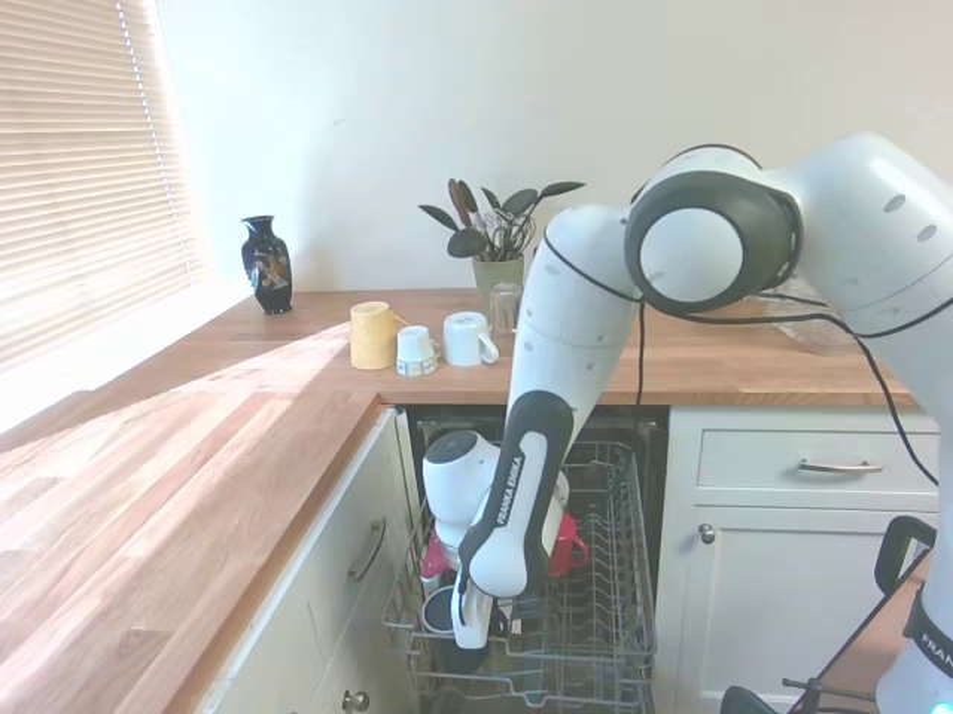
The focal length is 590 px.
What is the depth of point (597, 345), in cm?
58.2
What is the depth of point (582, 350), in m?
0.58
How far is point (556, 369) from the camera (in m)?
0.58
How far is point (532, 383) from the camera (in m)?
0.60
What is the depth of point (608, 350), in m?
0.59
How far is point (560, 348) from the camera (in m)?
0.58
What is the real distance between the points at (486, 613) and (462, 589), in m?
0.07
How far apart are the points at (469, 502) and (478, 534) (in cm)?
5.6
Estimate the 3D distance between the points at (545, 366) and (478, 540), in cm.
27.8
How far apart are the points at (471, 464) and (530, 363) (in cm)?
16.7
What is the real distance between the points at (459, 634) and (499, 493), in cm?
20.1
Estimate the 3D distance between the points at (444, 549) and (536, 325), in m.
0.34
